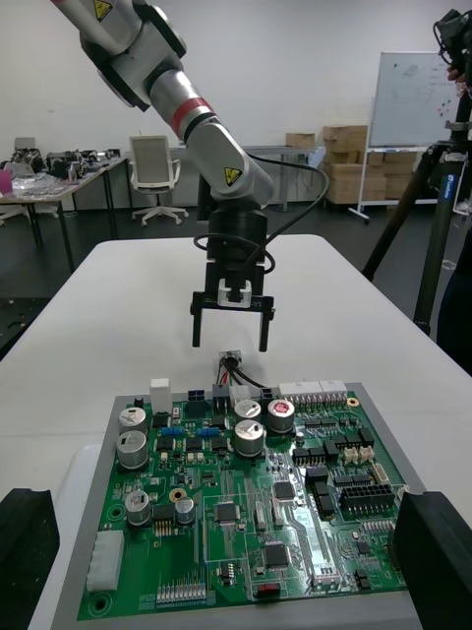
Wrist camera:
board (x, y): column 256, row 513
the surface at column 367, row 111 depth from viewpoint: 4658 millimeters
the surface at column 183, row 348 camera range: 633 millimeters
